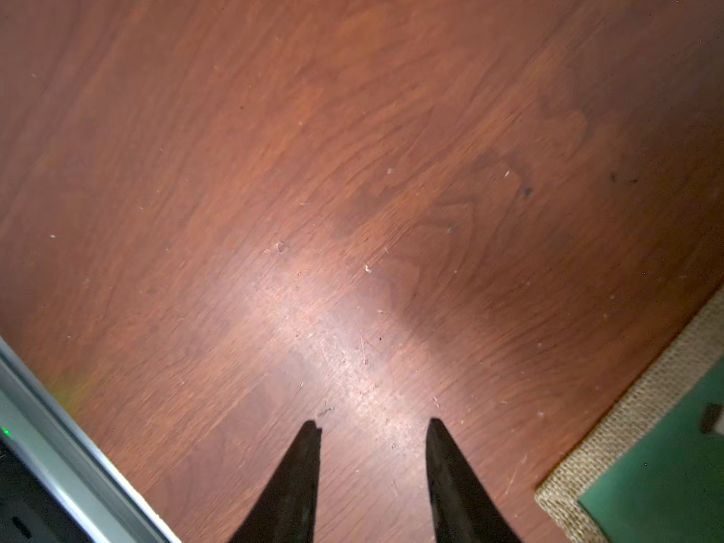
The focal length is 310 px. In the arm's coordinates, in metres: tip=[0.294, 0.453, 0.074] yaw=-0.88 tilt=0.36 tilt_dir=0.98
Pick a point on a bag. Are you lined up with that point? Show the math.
Bag: pixel (664, 360)
Where the gripper would land: (394, 362)
Offset right in the image ≈ 0.119 m
Offset up in the image ≈ 0.008 m
Image right, in the arm's axes = (cos(yaw), sin(yaw)) = (cos(-0.88), sin(-0.88)) = (0.637, -0.771)
Image up, in the arm's axes = (-sin(yaw), cos(yaw)) = (0.771, 0.637)
Move = offset right · image right + offset up · image up = 0.119 · (0.637, -0.771) + 0.008 · (0.771, 0.637) = (0.082, -0.087) m
Goal = tip + move = (0.294, 0.453) + (0.082, -0.087) = (0.376, 0.366) m
Length of the move = √(0.082² + (-0.087)²) = 0.120 m
Lined up (within 0.02 m)? 0.120 ≥ 0.02, so no
